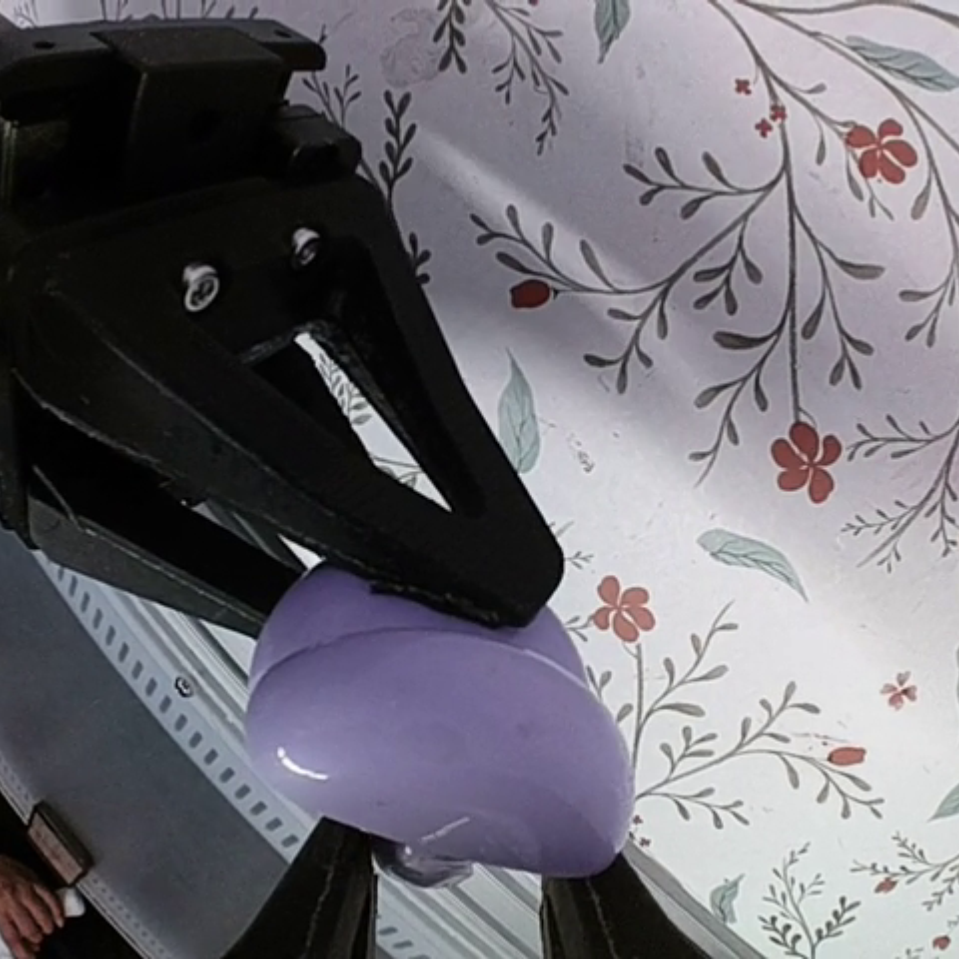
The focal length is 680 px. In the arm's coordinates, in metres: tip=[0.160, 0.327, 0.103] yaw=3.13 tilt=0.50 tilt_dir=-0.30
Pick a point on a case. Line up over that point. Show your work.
Case: at (444, 742)
Spot straight below the gripper: (620, 574)
Error right in the image ≈ 0.009 m (measured in the arm's xy plane; from this camera angle, the point appears left of the landing spot)
Error up in the image ≈ 0.032 m (measured in the arm's xy plane; from this camera angle, the point appears below the landing spot)
Image right, in the arm's axes = (cos(yaw), sin(yaw)) = (cos(3.13), sin(3.13)) = (-1.000, 0.012)
Image up, in the arm's axes = (-sin(yaw), cos(yaw)) = (-0.012, -1.000)
Move = error right * image right + error up * image up = 0.009 * (-1.000, 0.012) + 0.032 * (-0.012, -1.000) = (-0.009, -0.032) m
Goal = tip + move = (0.160, 0.327) + (-0.009, -0.032) = (0.151, 0.295) m
Length of the move = sqrt((-0.009)^2 + (-0.032)^2) = 0.033 m
Lined up before moving (within 0.02 m)? 0.033 >= 0.02, so no
